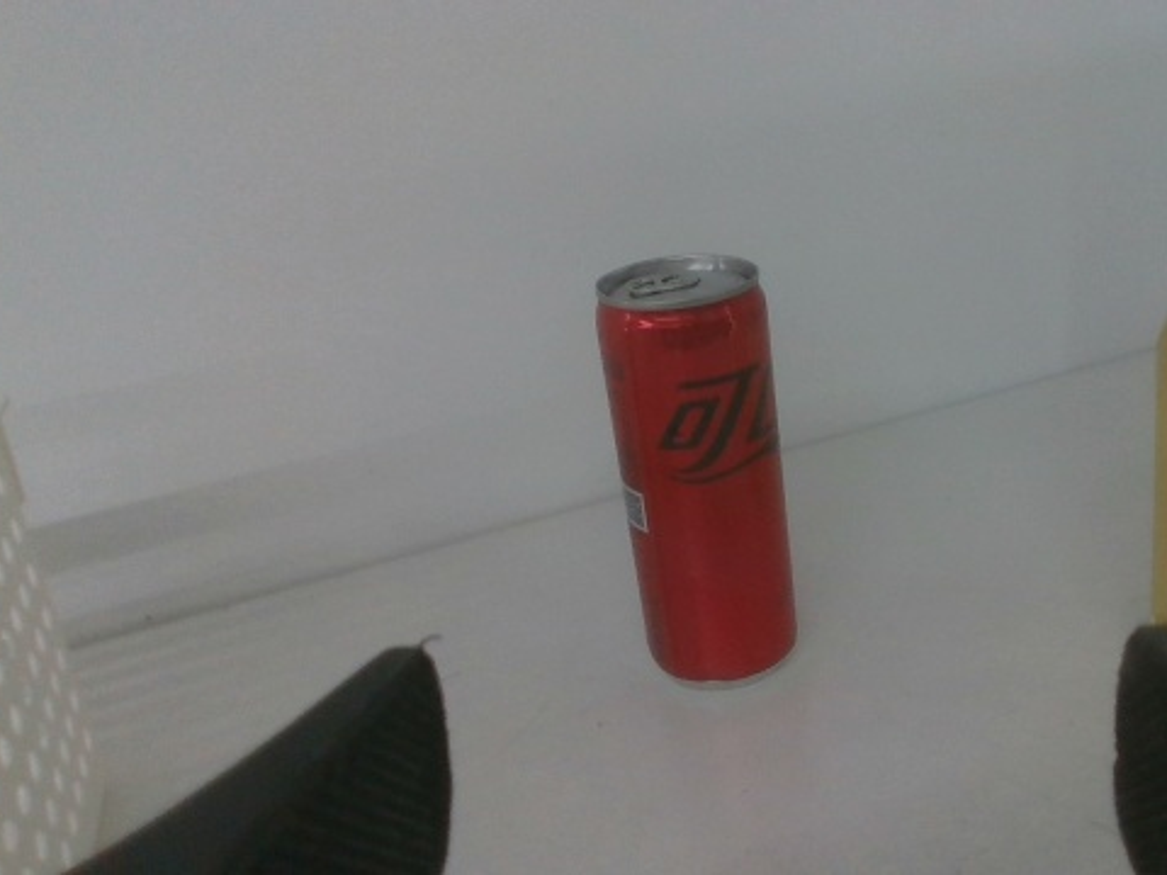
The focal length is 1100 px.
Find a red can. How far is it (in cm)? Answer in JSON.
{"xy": [679, 314], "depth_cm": 34.0}
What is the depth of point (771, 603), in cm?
39.7
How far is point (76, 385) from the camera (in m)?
0.466
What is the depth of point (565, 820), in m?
0.356
